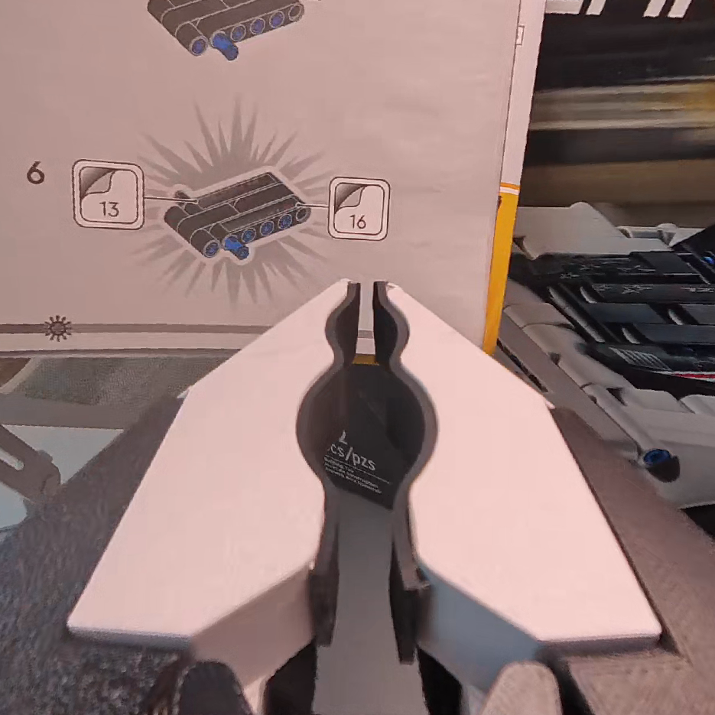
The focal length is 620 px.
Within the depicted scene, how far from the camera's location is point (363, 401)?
0.281m

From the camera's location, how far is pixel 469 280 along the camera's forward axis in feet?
0.555

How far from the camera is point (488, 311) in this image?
17.2cm

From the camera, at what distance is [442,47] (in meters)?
0.154

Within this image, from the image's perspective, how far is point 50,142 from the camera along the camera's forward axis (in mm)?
147

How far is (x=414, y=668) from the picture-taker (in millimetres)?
251

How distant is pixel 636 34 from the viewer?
0.149m

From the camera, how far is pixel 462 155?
0.161 meters

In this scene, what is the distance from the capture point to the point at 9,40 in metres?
0.141
